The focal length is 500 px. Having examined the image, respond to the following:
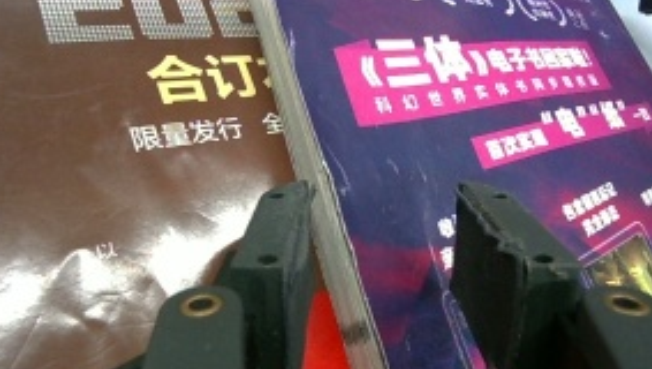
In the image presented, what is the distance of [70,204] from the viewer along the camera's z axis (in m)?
0.099

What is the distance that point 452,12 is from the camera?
165 millimetres

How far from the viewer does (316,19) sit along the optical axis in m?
0.134

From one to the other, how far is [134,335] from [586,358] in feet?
0.247

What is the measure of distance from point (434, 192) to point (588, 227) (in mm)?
57

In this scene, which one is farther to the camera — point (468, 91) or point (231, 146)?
point (468, 91)

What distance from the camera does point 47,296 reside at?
0.090m

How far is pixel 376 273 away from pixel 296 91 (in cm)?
4.8

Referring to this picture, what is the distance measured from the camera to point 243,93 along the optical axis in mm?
127

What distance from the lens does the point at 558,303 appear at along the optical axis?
0.227 feet

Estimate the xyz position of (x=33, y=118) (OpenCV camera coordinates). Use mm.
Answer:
(-59, -13, 103)

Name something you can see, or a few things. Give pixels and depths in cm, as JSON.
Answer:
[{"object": "brown book", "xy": [5, 162], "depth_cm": 9.7}]

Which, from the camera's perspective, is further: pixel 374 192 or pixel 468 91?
pixel 468 91

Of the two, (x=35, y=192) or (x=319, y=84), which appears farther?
(x=319, y=84)

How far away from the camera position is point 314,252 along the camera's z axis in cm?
11.5

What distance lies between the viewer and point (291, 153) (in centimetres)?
12.4

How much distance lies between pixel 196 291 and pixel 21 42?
7.7 cm

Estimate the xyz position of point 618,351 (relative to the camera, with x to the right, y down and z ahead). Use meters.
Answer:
(0.033, 0.019, 0.055)
